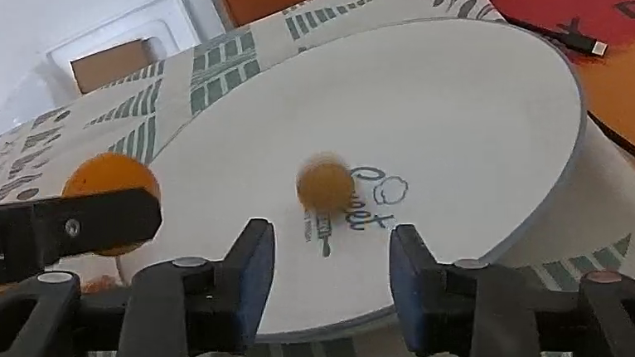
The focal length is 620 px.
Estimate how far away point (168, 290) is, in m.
0.086
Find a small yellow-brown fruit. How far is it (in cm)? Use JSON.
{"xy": [327, 189], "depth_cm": 26.7}
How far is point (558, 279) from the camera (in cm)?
19.9
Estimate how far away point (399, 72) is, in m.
0.321
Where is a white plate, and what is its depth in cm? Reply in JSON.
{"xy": [456, 121], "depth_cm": 28.5}
